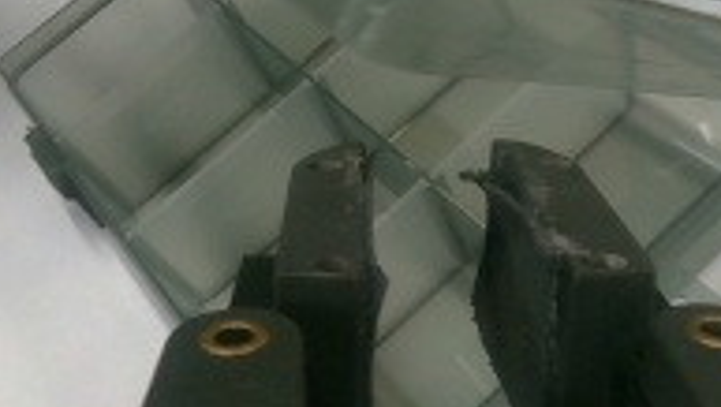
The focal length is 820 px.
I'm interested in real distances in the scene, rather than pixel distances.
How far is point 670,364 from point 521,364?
0.021 m

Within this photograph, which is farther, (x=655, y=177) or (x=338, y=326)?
(x=655, y=177)

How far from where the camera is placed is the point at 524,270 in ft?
0.293

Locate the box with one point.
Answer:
(282, 162)

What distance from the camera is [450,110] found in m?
0.248

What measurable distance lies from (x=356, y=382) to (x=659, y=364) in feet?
0.095

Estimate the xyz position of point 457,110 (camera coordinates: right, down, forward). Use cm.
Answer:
(2.9, -2.8, 24.7)

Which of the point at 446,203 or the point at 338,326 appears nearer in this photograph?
the point at 338,326

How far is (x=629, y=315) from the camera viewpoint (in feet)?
0.259

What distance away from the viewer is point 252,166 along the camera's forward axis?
21.9 cm

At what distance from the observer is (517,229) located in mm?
92

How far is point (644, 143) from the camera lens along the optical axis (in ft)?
0.725

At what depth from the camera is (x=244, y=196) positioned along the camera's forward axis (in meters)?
0.223

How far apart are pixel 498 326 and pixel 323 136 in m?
0.136

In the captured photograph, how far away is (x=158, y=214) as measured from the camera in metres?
0.208

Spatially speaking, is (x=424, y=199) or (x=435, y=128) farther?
(x=435, y=128)

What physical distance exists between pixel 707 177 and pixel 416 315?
8.4 centimetres

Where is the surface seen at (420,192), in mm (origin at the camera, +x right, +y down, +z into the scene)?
(14, -2, 187)
